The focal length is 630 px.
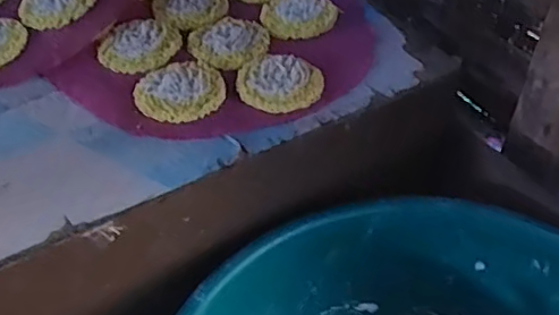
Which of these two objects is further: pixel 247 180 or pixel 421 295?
pixel 421 295

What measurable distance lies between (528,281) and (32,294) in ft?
1.41

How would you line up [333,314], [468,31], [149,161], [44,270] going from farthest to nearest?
[468,31] > [333,314] > [149,161] > [44,270]

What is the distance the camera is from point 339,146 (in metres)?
0.56

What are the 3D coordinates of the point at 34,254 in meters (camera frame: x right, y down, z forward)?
(-0.176, 0.070, 0.450)

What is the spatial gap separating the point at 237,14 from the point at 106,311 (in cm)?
32.3

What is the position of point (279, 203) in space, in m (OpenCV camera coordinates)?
(0.000, 0.041, 0.566)

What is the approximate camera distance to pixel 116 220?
1.563 ft

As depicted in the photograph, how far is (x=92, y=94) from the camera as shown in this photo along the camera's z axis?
0.58 meters

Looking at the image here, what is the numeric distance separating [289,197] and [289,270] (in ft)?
0.22

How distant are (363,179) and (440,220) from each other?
79mm

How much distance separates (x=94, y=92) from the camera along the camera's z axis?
1.889ft

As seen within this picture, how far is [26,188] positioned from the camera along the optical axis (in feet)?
1.69

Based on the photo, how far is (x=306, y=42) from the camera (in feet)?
2.07

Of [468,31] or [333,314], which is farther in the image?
[468,31]

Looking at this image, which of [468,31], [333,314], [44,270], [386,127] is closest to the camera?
[44,270]

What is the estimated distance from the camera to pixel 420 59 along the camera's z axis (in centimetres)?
60.3

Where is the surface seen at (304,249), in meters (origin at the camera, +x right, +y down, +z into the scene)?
(0.023, 0.085, 0.576)

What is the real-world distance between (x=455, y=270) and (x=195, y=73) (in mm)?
310

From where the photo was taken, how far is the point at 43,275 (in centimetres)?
46.5

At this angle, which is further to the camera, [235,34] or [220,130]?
[235,34]

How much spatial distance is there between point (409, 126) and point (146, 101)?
24.3 centimetres

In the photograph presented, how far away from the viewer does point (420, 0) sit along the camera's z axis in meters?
0.89
